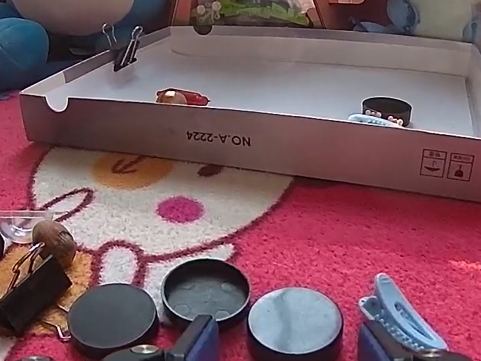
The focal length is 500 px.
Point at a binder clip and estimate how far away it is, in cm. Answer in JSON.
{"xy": [124, 50], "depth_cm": 40.0}
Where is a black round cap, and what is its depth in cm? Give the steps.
Pixel: (294, 330)
Opposite edges: (247, 331), (342, 331)
Span in the image = 342 − 247 = 95 px
Real span ≈ 3.2 cm
Depth = focal length × real span ÷ span in the image = 500 × 3.2 ÷ 95 = 16.8 cm
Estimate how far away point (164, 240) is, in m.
0.22
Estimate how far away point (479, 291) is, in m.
0.19
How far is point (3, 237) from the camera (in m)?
0.22
